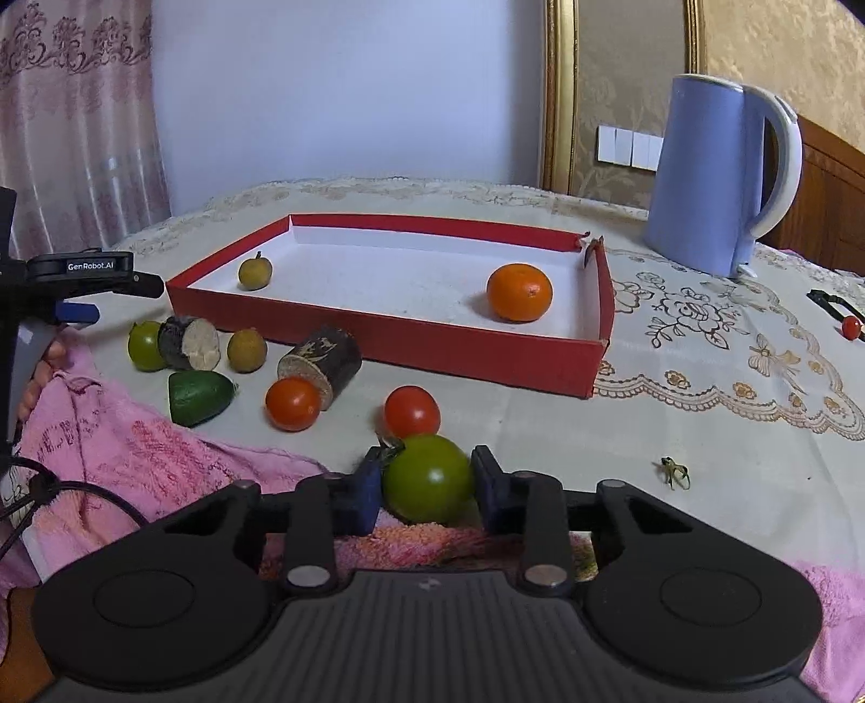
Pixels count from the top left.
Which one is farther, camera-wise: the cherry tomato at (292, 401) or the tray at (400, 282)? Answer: tray
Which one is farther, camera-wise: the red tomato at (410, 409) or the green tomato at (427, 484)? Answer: red tomato
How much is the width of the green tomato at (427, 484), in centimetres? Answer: 2.7
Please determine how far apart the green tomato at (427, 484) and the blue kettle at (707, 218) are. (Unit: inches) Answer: 17.1
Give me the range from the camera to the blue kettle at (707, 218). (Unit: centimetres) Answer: 35.2
